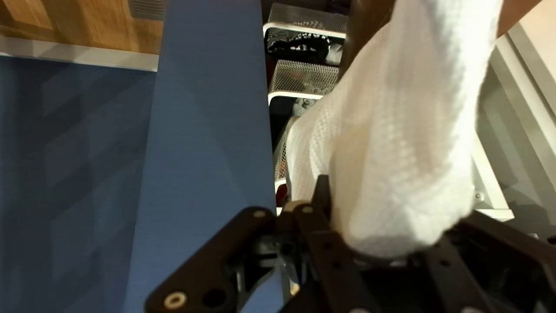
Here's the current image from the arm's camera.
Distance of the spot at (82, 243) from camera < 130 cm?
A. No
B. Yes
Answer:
B
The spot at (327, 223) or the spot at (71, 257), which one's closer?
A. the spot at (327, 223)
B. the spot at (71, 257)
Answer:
A
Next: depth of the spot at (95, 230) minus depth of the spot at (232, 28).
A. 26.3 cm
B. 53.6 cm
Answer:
B
